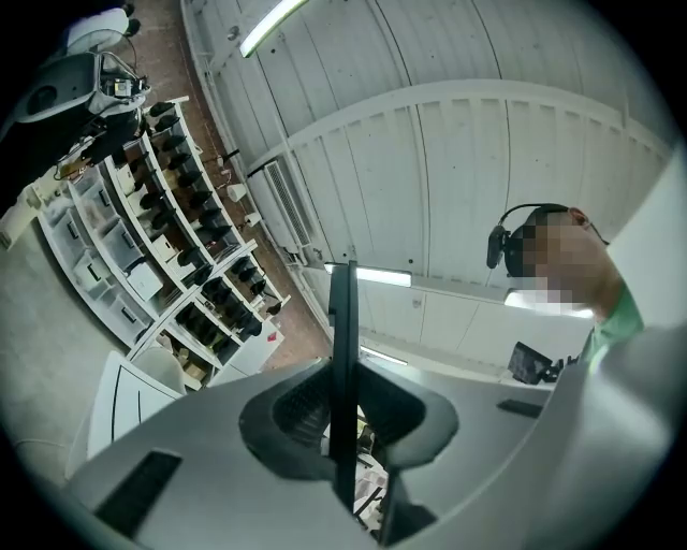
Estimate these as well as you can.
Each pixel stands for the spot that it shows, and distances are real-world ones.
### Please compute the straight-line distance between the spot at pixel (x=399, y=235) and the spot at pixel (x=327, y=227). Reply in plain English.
The distance from the spot at pixel (x=399, y=235) to the spot at pixel (x=327, y=227) is 1.13m.

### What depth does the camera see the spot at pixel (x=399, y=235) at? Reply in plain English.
The camera is separated from the spot at pixel (x=399, y=235) by 1.93m.

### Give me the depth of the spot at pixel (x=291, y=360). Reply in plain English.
The depth of the spot at pixel (x=291, y=360) is 3.70m.

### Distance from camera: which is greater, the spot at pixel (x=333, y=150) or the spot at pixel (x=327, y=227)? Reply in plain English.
In this photo, of the spot at pixel (x=333, y=150) and the spot at pixel (x=327, y=227), the more distant one is the spot at pixel (x=327, y=227).

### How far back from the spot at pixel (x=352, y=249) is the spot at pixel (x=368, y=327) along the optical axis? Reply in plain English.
The distance from the camera to the spot at pixel (x=368, y=327) exceeds that to the spot at pixel (x=352, y=249) by 1.37m.

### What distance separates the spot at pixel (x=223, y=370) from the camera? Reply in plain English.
The spot at pixel (x=223, y=370) sits 1.76m from the camera.

